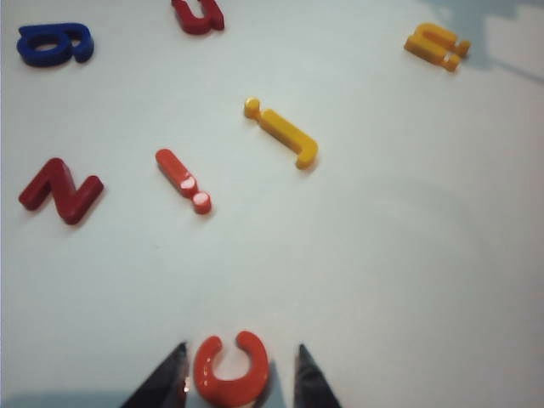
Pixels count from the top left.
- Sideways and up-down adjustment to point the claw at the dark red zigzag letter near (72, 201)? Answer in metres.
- left: 0.067 m and up: 0.011 m
